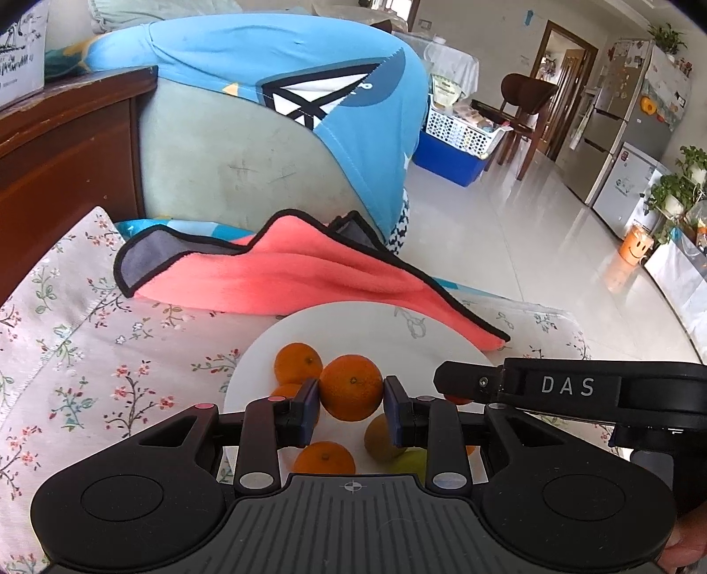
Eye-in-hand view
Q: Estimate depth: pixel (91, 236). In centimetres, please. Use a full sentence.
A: In camera coordinates, pixel (91, 236) has a depth of 24 centimetres.
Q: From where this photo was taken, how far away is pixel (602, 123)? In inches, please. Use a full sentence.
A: Pixel (602, 123) appears at a camera distance of 82 inches.
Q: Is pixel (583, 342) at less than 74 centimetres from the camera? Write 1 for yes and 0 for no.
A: 1
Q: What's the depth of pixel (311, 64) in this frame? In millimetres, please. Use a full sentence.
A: Pixel (311, 64) lies at roughly 239 millimetres from the camera.
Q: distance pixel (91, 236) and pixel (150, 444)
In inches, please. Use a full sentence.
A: distance from pixel (91, 236) to pixel (150, 444) is roughly 11 inches
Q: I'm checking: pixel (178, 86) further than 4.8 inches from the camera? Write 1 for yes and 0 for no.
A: 1
